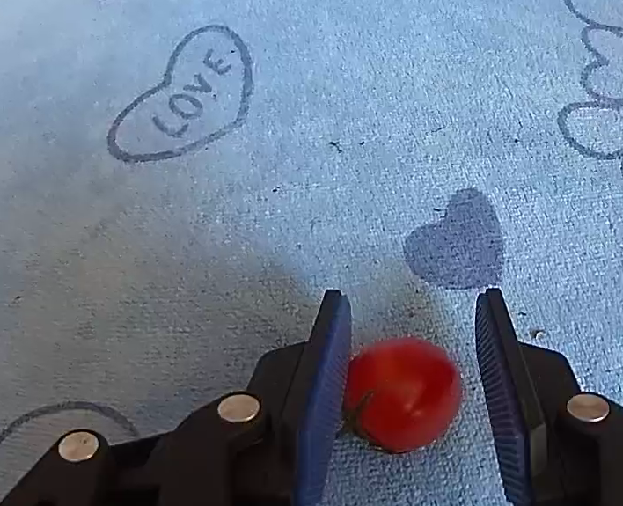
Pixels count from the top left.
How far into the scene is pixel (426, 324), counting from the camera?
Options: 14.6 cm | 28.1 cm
14.6 cm
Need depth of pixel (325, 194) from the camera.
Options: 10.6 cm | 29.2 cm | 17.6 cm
17.6 cm
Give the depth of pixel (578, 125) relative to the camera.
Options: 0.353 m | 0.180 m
0.180 m
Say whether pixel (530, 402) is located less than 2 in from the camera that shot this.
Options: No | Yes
No
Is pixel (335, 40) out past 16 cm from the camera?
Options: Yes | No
Yes
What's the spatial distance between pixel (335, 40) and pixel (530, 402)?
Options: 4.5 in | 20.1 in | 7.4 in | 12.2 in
7.4 in
